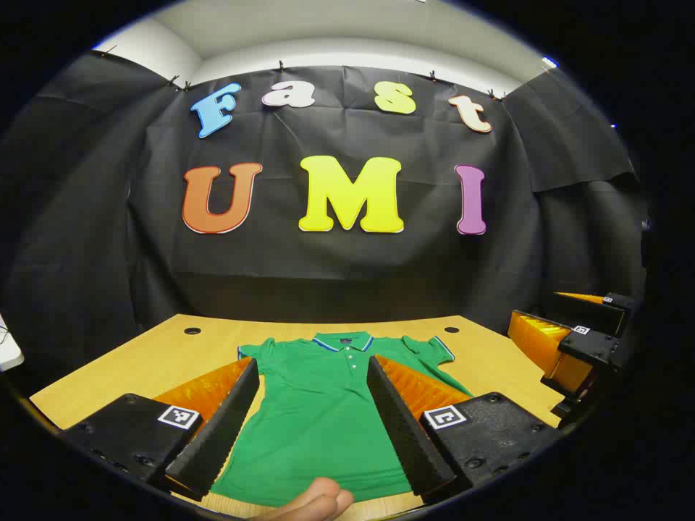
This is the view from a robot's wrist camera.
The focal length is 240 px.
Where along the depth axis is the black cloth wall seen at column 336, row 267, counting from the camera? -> approximately 72.9 centimetres
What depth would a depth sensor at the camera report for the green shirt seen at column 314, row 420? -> approximately 27.3 centimetres
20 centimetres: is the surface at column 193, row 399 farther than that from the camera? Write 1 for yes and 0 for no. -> 0
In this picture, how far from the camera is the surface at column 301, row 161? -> approximately 73.9 centimetres
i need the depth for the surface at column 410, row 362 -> approximately 46.5 centimetres
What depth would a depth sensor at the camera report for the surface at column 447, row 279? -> approximately 77.4 centimetres
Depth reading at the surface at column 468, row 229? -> approximately 75.2 centimetres
